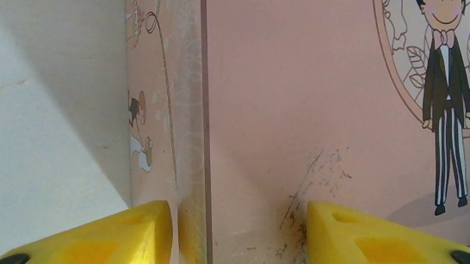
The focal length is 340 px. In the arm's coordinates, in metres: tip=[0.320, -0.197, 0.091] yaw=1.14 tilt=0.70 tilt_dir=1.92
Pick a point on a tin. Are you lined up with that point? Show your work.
Tin: pixel (300, 58)
Where the gripper would land, going straight down: (237, 218)
Error right in the picture ~ 0.017 m
Error up in the picture ~ 0.044 m
Picture right, in the arm's axes = (cos(yaw), sin(yaw)) = (cos(1.14), sin(1.14)) = (0.418, 0.909)
Picture up, in the arm's axes = (-sin(yaw), cos(yaw)) = (-0.909, 0.418)
Move = error right * picture right + error up * picture up = 0.017 * (0.418, 0.909) + 0.044 * (-0.909, 0.418) = (-0.033, 0.034) m
New position = tip + move = (0.320, -0.197) + (-0.033, 0.034) = (0.287, -0.163) m
Distance to move = sqrt((-0.033)**2 + 0.034**2) = 0.047 m
Lined up (within 0.02 m)? 0.047 >= 0.02, so no
